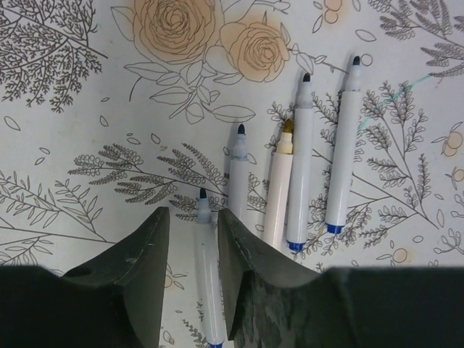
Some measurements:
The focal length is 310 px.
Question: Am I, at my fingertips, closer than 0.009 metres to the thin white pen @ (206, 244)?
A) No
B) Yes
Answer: A

